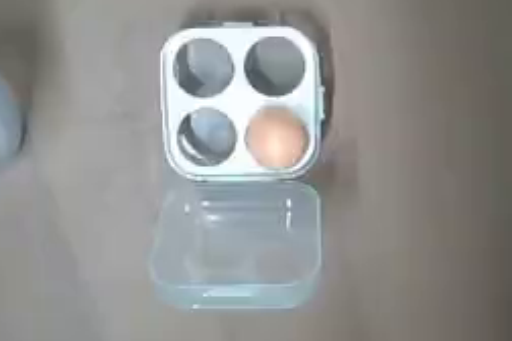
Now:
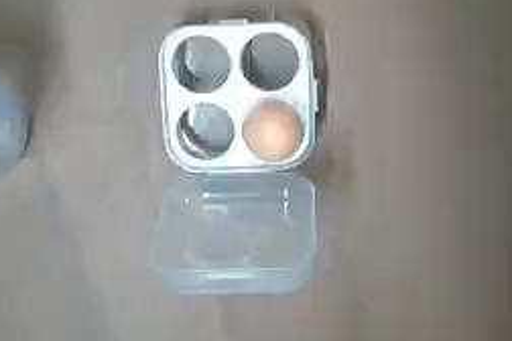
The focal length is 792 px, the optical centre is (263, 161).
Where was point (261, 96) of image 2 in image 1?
[264, 102]
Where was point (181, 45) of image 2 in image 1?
[183, 48]
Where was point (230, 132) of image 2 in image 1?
[233, 139]
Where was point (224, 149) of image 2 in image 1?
[226, 155]
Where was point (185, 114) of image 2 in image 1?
[187, 119]
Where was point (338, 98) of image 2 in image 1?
[343, 104]
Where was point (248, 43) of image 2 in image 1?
[253, 47]
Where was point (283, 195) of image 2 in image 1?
[286, 205]
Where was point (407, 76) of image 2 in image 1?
[415, 83]
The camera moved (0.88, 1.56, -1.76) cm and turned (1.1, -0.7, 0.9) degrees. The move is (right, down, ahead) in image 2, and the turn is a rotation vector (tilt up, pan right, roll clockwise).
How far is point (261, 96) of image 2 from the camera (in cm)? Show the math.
In image 1: (264, 102)
Lens distortion: small
Without the rotation = (264, 102) rotated by (-1.1, 0.7, -0.9) degrees = (273, 117)
Parallax in y = 117 - 96 = 21 px
Pixels from centre = 117 - 161 = -44 px
Depth = (focal length × move down - pixels from centre × move ahead) / parallax = (792 × 1.56 - (-44) × (-1.76)) / 21 = (1235.52 - 77.44) / 21 = 1158.08 / 21 = 55.1 cm
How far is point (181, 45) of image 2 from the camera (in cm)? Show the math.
In image 1: (183, 48)
Lens distortion: small
Without the rotation = (183, 48) rotated by (-1.1, 0.7, -0.9) degrees = (191, 65)
Parallax in y = 65 - 45 = 20 px
Pixels from centre = 65 - 161 = -96 px
Depth = (focal length × move down - pixels from centre × move ahead) / parallax = (792 × 1.56 - (-96) × (-1.76)) / 20 = (1235.52 - 168.96) / 20 = 1066.56 / 20 = 53.3 cm
